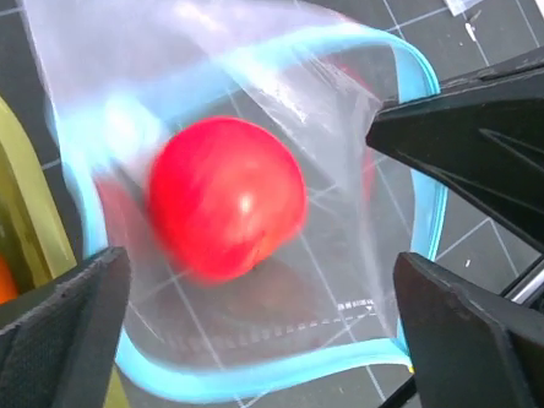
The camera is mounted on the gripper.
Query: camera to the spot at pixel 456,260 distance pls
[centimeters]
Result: 46 centimeters
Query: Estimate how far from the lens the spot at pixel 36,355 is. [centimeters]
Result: 9 centimeters
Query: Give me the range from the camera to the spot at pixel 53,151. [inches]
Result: 13 inches
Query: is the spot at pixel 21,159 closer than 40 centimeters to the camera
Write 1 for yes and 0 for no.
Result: 1
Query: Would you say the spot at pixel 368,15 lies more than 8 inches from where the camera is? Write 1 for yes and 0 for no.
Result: 1
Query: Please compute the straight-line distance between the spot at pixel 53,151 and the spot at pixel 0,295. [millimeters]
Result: 129 millimeters
